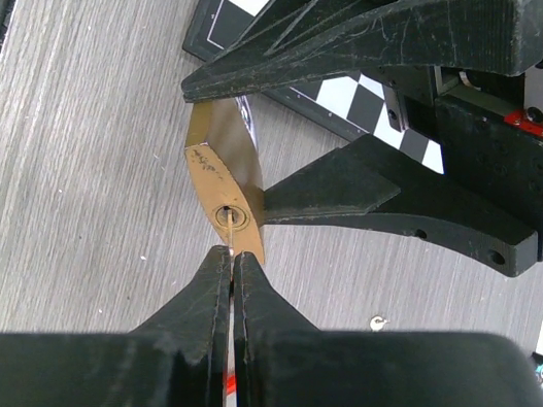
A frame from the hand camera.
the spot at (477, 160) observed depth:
17.5 centimetres.
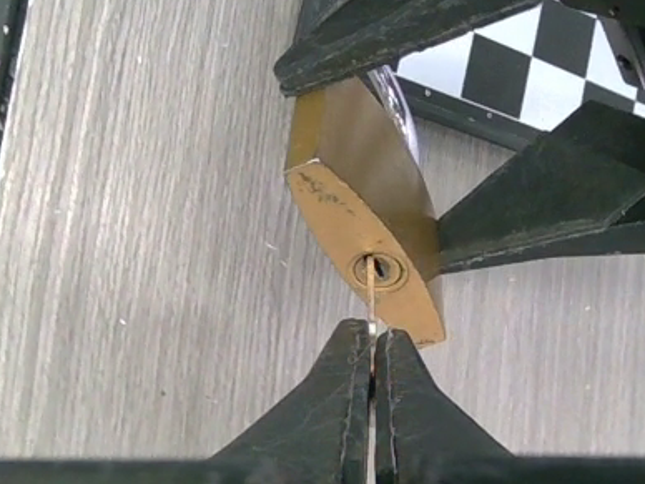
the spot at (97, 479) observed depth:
3.5 centimetres.
